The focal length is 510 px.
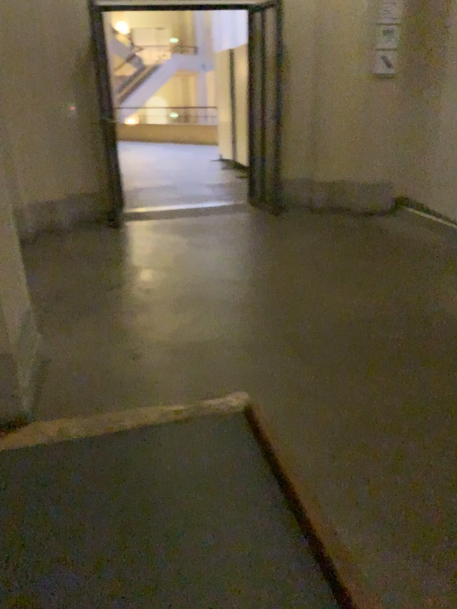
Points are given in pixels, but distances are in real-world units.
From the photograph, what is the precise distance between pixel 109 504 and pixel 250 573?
1.76ft

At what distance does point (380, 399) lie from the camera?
2285 mm

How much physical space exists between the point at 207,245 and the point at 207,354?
2053mm

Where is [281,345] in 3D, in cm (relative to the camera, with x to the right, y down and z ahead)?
(29, 26, 281)

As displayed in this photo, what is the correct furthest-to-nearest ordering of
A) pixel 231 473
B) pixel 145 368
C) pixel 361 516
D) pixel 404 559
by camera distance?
pixel 145 368
pixel 231 473
pixel 361 516
pixel 404 559

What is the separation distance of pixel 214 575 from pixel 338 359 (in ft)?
4.84

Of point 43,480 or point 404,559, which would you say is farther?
point 43,480

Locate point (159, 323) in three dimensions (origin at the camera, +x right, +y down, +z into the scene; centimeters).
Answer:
(-41, 16, 310)

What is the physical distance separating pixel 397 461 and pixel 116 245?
3.45 meters

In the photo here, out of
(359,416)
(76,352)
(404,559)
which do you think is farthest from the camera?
(76,352)

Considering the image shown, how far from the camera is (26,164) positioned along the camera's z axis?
4.91m

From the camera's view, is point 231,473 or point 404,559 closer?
point 404,559

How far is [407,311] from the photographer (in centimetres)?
317

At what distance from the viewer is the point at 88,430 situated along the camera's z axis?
2082mm

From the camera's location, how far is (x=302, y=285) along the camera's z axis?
364 centimetres

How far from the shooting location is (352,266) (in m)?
3.99

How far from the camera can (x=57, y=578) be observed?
1.38 meters

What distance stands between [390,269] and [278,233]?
1.35 metres

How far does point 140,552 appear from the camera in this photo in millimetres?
1455

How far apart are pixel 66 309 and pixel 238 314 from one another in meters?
1.11

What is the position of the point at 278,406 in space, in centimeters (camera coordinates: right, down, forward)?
(23, 48, 226)

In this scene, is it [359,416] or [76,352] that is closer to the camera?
[359,416]

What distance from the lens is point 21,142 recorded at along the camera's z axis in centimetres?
479
